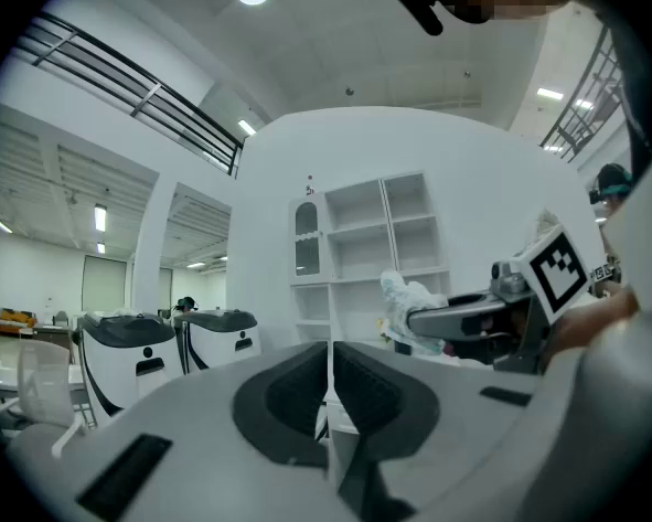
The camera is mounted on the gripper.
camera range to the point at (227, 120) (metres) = 2.8
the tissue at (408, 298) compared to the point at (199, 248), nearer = tissue at (408, 298)
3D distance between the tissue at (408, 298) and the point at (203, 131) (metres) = 3.1
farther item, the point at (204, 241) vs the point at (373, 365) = point at (204, 241)
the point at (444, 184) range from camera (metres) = 1.0
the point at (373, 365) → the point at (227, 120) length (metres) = 4.9
